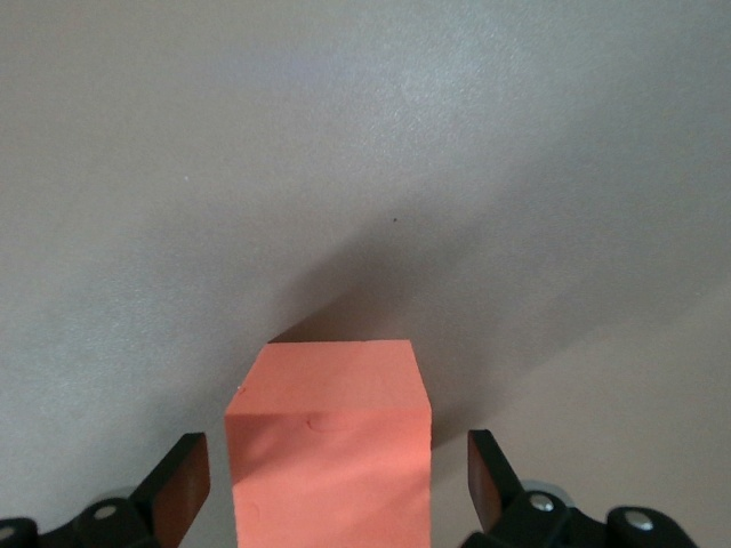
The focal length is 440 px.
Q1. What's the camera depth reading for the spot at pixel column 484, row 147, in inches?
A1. around 6.5 inches

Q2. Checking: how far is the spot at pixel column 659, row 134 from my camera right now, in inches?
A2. around 6.6 inches

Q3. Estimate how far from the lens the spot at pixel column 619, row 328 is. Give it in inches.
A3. around 7.2 inches

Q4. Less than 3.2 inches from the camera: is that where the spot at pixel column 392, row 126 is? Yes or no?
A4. no

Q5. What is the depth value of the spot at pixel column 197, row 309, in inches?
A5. around 6.9 inches

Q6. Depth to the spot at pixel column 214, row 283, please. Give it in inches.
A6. around 6.9 inches

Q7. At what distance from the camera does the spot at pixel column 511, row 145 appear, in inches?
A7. around 6.5 inches

